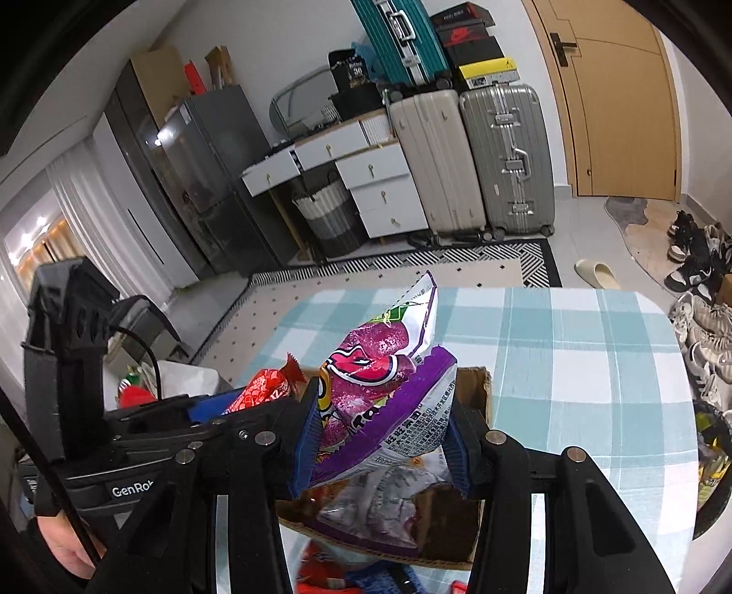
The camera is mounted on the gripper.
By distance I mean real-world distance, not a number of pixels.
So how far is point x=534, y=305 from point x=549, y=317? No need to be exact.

3 centimeters

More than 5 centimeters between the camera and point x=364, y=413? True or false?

true

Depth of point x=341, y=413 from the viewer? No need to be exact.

10 centimeters

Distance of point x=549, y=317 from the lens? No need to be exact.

38 centimeters

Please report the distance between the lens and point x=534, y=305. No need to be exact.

41 centimeters

